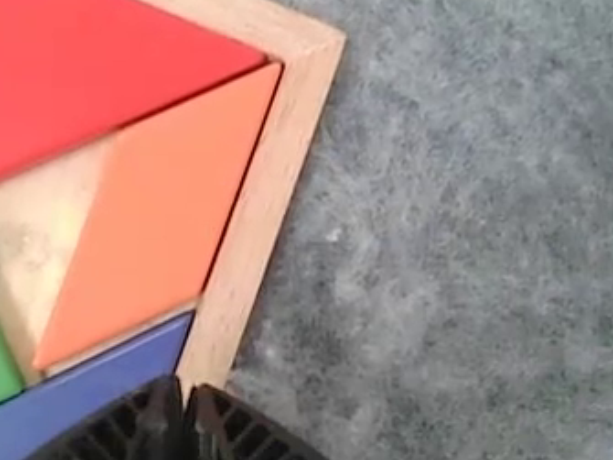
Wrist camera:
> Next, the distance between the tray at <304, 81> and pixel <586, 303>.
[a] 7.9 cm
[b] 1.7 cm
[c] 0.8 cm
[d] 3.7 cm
[a] 7.9 cm
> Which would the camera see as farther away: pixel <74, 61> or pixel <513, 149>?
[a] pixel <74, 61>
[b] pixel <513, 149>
[b] pixel <513, 149>
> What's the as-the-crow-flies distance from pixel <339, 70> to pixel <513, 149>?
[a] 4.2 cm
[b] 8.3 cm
[a] 4.2 cm
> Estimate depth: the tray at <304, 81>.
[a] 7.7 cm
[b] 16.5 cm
[b] 16.5 cm
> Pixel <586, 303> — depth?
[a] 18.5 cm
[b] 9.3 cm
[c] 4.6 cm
[a] 18.5 cm
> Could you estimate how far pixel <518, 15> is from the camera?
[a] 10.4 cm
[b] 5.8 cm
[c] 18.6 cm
[c] 18.6 cm
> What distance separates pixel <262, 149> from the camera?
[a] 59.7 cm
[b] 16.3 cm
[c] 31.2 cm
[b] 16.3 cm
